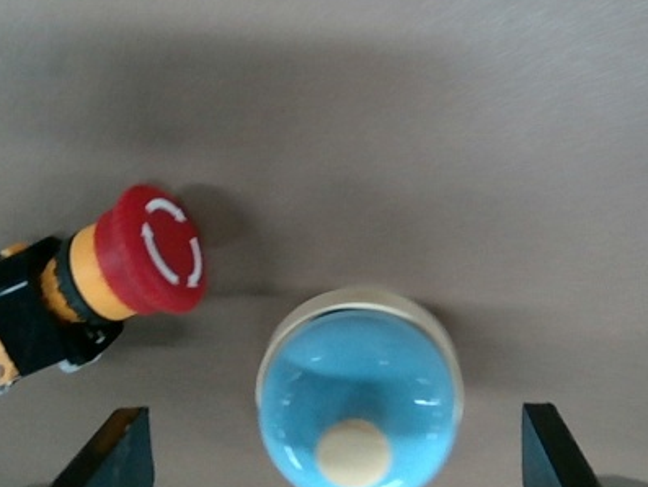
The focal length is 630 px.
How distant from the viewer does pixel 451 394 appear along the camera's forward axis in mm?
182

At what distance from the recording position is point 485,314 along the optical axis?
7.90 inches

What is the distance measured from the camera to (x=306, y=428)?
0.181 metres

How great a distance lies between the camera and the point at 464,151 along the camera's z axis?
0.186 meters

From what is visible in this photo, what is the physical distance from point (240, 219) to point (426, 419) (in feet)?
0.266

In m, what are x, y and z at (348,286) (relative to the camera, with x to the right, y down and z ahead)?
(0.008, 0.013, 0.202)

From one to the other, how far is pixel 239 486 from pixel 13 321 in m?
0.094

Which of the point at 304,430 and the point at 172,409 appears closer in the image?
the point at 304,430

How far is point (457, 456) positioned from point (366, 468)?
0.051m

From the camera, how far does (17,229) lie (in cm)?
20.7

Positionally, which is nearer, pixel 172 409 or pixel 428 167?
pixel 428 167

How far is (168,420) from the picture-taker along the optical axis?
0.727ft

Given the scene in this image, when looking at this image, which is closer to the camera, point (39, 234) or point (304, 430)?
point (304, 430)

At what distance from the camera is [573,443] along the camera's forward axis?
12.8 centimetres

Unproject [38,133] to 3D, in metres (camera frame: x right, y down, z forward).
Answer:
(-0.087, -0.034, 0.198)

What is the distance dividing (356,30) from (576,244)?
94mm

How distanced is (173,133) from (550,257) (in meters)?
0.122

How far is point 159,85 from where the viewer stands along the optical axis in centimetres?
19.0

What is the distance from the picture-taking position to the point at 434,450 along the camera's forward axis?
18.1cm

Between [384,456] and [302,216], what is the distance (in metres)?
0.073

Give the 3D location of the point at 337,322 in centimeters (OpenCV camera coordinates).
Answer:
(0.4, 2.2, 18.5)
